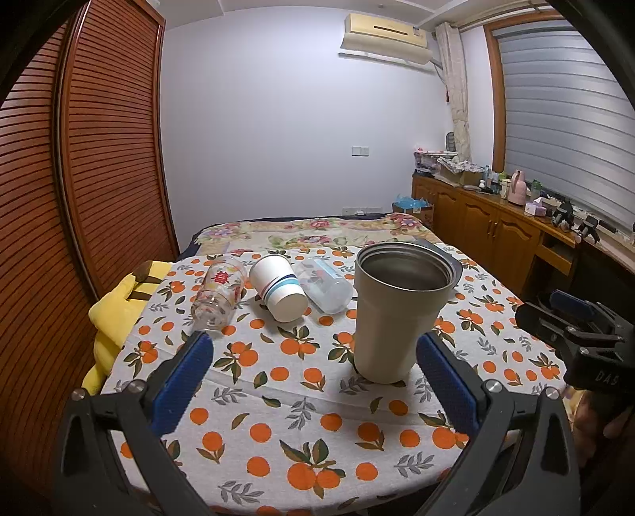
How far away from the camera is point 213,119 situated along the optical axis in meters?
1.761

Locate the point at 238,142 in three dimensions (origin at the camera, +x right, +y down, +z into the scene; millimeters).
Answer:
(-688, -1085, 1911)

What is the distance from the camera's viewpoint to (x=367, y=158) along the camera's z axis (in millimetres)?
2164

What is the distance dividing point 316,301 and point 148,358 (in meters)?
0.250

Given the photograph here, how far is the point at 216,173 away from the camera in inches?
78.89

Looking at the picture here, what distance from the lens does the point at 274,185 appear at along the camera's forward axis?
7.080ft

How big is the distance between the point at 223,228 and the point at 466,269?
4.238 feet

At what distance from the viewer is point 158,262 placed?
629 millimetres

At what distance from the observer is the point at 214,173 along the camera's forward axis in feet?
6.563

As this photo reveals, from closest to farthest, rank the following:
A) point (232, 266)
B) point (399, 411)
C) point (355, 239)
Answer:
point (399, 411) → point (232, 266) → point (355, 239)

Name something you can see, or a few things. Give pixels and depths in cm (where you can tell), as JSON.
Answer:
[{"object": "beige metal tumbler", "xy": [397, 314], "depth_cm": 17.7}, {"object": "yellow plush toy", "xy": [115, 310], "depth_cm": 41.7}, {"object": "orange-print tablecloth", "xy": [302, 417], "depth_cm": 20.2}, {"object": "printed glass", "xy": [217, 292]}, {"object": "white paper cup", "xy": [278, 293], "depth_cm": 30.9}, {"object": "slatted wooden wardrobe", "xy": [79, 167]}]

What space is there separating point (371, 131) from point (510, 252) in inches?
64.11

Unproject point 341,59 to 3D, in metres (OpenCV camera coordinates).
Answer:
(0.238, -1.888, 1.660)

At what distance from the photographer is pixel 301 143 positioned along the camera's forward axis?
2014 millimetres

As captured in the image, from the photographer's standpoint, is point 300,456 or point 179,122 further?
point 179,122

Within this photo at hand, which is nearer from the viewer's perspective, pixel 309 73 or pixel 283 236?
pixel 283 236

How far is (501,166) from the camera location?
152.7 cm

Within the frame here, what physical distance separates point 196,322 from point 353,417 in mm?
236
